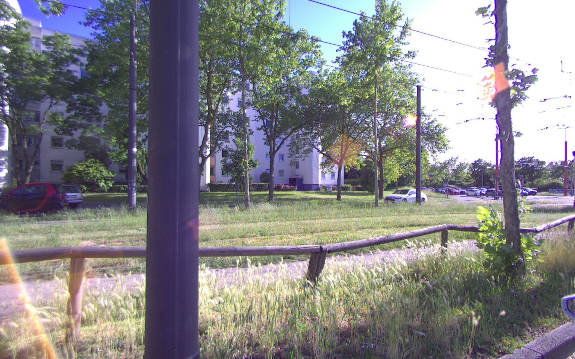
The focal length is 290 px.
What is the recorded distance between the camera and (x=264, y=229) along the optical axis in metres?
8.56

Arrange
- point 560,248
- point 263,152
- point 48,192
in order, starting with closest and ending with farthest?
point 560,248 < point 48,192 < point 263,152

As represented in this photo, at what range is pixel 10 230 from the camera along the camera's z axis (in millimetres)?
8145

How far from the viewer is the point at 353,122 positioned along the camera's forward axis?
99.2ft

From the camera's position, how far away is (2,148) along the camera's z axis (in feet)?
96.2

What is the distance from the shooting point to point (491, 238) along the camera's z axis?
445 centimetres

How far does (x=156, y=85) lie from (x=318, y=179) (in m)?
56.7

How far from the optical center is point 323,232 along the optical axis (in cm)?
822

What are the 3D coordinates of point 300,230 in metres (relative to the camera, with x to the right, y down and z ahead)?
(0.32, 1.40, 8.83)

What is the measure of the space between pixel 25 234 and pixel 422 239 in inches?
398

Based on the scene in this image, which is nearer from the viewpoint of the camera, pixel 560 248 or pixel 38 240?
pixel 560 248

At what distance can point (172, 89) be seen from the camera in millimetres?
1810

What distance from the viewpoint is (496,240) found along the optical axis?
14.3ft

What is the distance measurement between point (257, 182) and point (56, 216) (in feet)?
110

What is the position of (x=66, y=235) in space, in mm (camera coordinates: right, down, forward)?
(-5643, 1302, 7461)

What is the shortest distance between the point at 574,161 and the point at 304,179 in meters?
35.0

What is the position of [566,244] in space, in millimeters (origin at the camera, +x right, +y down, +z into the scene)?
(4753, 1035, 5065)

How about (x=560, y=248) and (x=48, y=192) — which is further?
(x=48, y=192)

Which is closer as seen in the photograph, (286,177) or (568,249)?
(568,249)

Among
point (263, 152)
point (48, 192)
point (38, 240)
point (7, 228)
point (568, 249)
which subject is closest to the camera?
point (568, 249)

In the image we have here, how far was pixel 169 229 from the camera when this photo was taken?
7.94 metres

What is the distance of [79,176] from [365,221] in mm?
33765

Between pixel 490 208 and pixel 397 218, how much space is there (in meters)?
6.70
